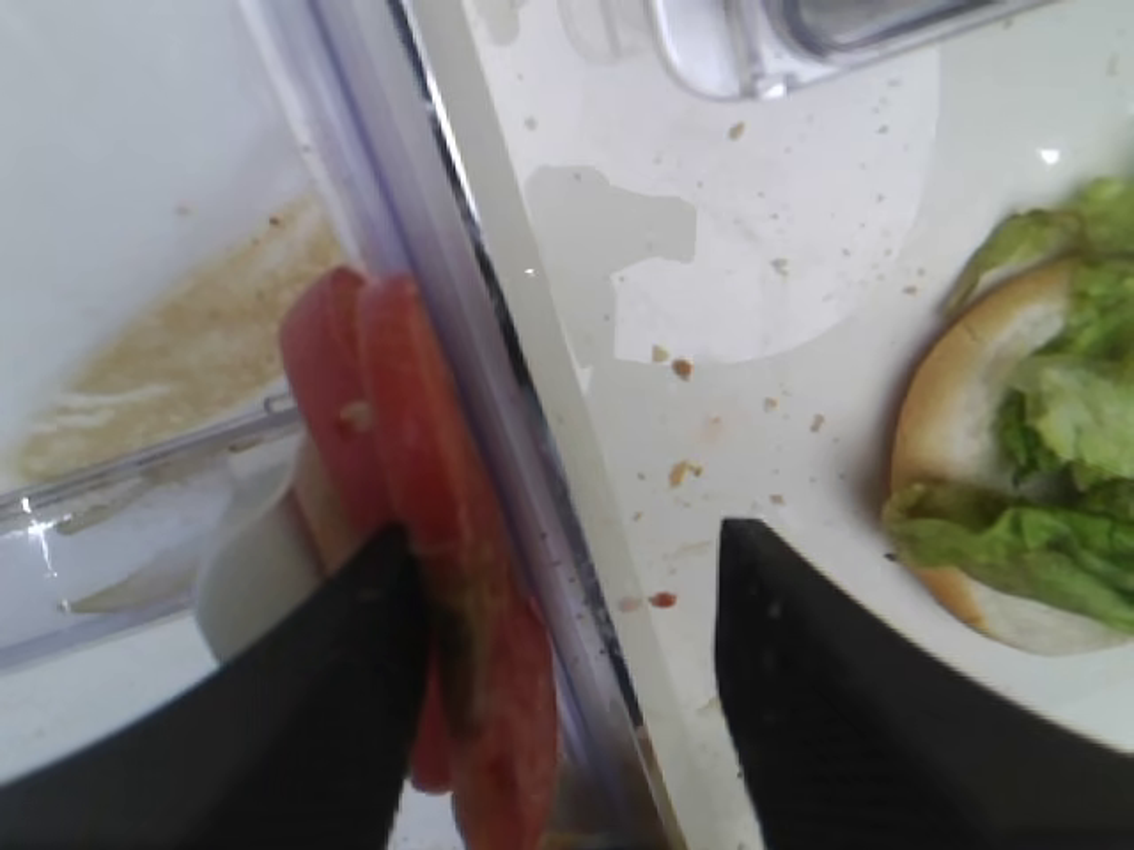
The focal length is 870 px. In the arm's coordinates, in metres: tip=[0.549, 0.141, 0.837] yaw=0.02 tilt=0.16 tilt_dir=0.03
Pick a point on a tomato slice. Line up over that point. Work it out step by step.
Tomato slice: at (498, 686)
Going straight down, the gripper lands at: (527, 428)
Offset right in the image: about -0.010 m
Offset up in the image: about -0.017 m
Image right, in the arm's axes = (cos(yaw), sin(yaw)) = (cos(0.02), sin(0.02)) = (1.000, 0.020)
Image up, in the arm's axes = (-sin(yaw), cos(yaw)) = (-0.020, 1.000)
Move = offset right * image right + offset up * image up = -0.010 * (1.000, 0.020) + (-0.017) * (-0.020, 1.000) = (-0.010, -0.017) m
Goal = tip + move = (0.549, 0.141) + (-0.010, -0.017) = (0.539, 0.124) m
Distance to move = sqrt((-0.010)^2 + (-0.017)^2) = 0.01972 m
Lined up already (within 0.02 m)? 0.01972 < 0.02, so yes
